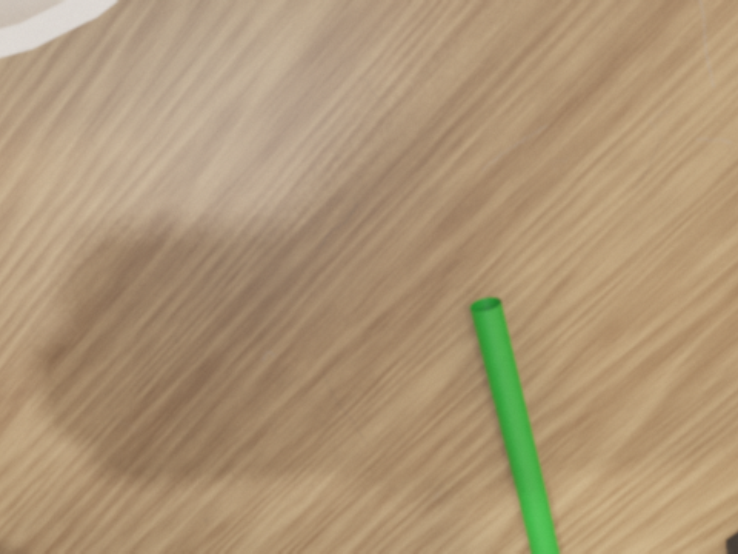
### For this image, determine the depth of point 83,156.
The depth is 14.3 centimeters.

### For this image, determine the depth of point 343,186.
The depth is 14.5 centimeters.

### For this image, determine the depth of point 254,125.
The depth is 14.1 centimeters.

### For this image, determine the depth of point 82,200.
The depth is 14.6 centimeters.

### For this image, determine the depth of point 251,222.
The depth is 14.8 centimeters.

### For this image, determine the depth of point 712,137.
The depth is 14.2 centimeters.

